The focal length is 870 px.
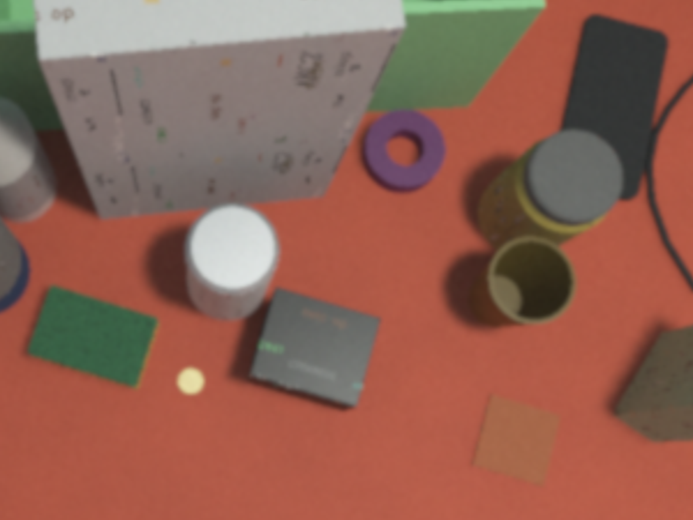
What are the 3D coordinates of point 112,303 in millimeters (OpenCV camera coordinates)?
(-188, 35, 682)

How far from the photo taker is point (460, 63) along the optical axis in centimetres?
70.8

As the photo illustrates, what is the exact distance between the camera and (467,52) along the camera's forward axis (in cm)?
69.0

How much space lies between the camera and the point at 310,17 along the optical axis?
0.468 meters

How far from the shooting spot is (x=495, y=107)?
31.62 inches

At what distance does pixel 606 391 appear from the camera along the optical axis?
0.760 meters

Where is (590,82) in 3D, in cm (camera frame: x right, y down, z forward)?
(21.0, -15.3, 81.4)

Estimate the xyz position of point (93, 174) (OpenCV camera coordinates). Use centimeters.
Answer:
(-18.0, -6.1, 61.2)

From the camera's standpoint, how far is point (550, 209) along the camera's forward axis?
66.4 cm

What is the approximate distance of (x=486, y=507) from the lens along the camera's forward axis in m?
0.720

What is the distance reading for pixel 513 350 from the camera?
0.755 meters

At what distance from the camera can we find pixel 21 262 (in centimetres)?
66.5
